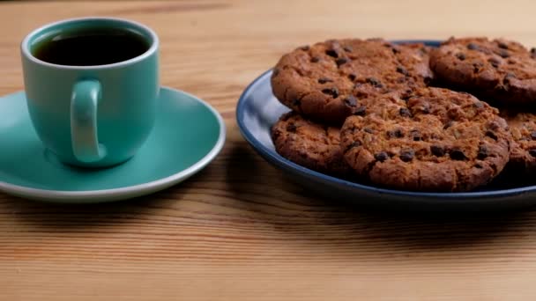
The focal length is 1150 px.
Prompt: Depth reading at the black coffee?
a) 24.4 inches
b) 50.8 inches
Response: a

Prompt: Where along the depth axis is the teal coffee cup, counting from the camera?
a) 10.0 inches
b) 22.4 inches
c) 15.0 inches
Response: b

Prompt: Do you think the point at (174, 80) or the point at (95, 230) is closer to the camera?
a) the point at (174, 80)
b) the point at (95, 230)
Response: b

Prompt: What is the distance between the camera and the cup handle?
a) 33.8 inches
b) 22.2 inches
Response: b

Prompt: Tell me the distance from the viewpoint to the chocolate chip cookie located at (427, 141).
a) 15.3 inches
b) 7.0 inches
c) 10.4 inches
d) 22.7 inches
Response: d

Prompt: How far away from the viewer does the point at (85, 150) sit?
a) 86.2 inches
b) 22.6 inches
c) 55.1 inches
d) 35.3 inches
Response: b

